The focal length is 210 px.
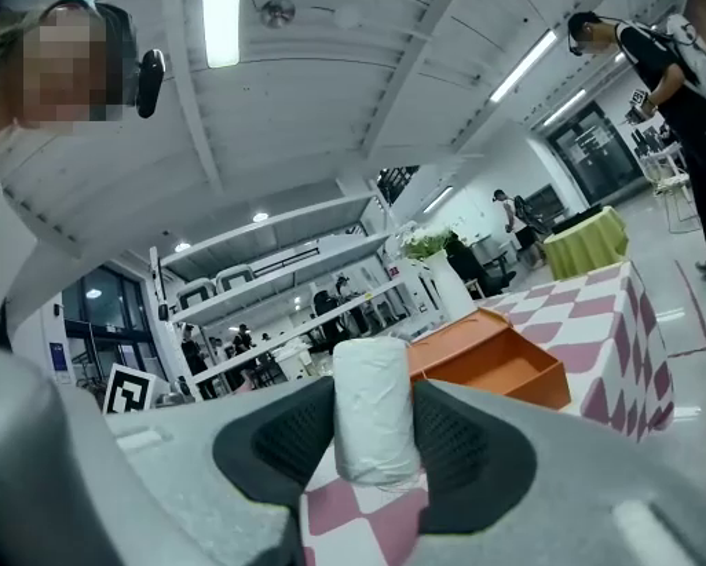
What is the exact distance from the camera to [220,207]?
210.6cm

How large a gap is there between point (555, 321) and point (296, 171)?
2.739m

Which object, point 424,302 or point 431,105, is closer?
point 424,302

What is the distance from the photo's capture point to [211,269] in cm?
178.0

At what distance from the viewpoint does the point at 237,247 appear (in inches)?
65.69

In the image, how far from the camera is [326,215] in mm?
1892

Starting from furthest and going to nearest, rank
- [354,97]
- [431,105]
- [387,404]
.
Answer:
[431,105] > [354,97] > [387,404]

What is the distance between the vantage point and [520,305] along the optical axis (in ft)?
1.450

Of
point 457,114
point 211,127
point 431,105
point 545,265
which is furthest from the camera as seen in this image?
point 545,265

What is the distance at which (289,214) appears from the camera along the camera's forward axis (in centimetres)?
162.5

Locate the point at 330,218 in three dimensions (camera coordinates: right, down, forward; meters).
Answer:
(-0.224, -0.637, 1.999)

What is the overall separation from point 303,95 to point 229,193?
1.293 m

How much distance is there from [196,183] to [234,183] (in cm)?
43.8

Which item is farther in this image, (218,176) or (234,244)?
(218,176)

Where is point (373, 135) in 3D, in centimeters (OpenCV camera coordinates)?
(22.7, -187.7, 229.7)

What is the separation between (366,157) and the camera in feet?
8.586

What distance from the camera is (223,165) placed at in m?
1.921

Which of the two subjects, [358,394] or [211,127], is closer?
[358,394]

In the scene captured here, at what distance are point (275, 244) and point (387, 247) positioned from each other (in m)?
1.118

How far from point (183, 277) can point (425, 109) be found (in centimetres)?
348.7

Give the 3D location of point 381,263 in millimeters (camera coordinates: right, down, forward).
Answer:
(327, -221, 2341)

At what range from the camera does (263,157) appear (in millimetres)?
2107

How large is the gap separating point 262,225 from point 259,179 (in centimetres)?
107.3
